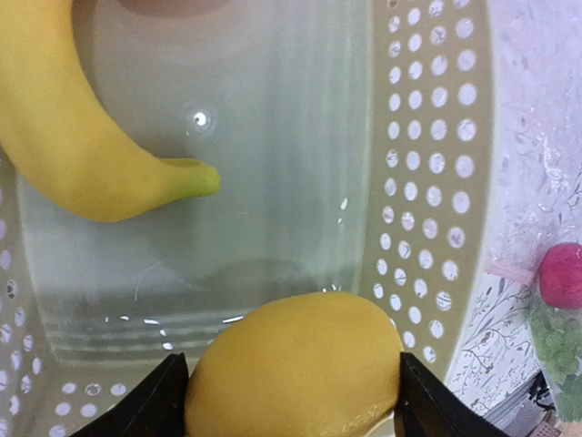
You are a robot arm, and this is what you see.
Query: Could you figure out which of the lemon @ (291, 355) and point (522, 56) is farther away?
Result: Point (522, 56), I'd say.
Query: How much more remote from the camera is point (347, 167) than point (95, 121)?
Result: 91 mm, approximately.
Query: Please tell me the depth of point (501, 250) as seen from the camera.
Result: That's 245 mm.
Query: What's the distance from my viewpoint to point (245, 189)?
Result: The depth is 153 mm.
Query: farther from camera: point (99, 200) than point (447, 277)? (Y/N)
Result: N
Query: How far from point (95, 121) is the lemon @ (291, 355)?
Result: approx 89 mm
